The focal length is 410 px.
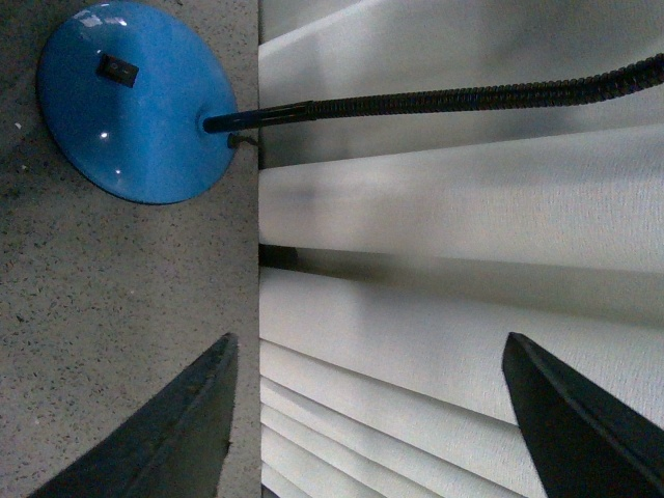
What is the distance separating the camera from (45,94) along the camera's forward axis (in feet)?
0.823

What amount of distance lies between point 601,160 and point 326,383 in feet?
0.799

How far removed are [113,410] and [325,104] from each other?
26.5 centimetres

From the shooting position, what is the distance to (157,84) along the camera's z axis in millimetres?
285

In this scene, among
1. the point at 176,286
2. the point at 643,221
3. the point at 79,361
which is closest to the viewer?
the point at 643,221

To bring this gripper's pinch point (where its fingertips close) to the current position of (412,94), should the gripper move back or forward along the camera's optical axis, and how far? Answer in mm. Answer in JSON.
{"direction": "forward", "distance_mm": 93}

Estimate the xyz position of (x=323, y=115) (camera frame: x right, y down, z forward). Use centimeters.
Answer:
(-0.5, -7.8, 23.1)

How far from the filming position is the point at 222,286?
0.367 metres

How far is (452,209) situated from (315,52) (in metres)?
0.179

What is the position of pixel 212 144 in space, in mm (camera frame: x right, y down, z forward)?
(-95, -86, 324)

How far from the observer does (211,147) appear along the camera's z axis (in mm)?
324

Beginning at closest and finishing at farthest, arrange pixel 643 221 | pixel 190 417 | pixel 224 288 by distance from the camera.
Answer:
pixel 190 417
pixel 643 221
pixel 224 288

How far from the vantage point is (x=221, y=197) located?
14.18 inches

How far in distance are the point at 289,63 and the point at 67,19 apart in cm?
16.1

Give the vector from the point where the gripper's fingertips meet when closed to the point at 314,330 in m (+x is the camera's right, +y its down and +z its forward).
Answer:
(-0.022, 0.040, 0.237)

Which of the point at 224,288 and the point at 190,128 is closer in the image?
the point at 190,128

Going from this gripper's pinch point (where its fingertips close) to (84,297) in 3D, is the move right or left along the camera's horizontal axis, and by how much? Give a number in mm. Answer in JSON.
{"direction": "left", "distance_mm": 180}

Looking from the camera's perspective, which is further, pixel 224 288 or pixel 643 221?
pixel 224 288

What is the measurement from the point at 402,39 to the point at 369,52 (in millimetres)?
28

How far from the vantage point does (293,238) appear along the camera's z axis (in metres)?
0.371

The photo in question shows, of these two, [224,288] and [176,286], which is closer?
[176,286]

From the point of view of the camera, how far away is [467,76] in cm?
26.7

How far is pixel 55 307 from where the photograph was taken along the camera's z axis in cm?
27.1

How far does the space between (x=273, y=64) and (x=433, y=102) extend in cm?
22.6

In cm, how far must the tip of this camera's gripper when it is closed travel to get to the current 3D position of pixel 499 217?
15.4

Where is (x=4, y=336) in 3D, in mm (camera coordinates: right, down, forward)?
(-202, 51, 252)

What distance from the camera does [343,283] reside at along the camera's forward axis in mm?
348
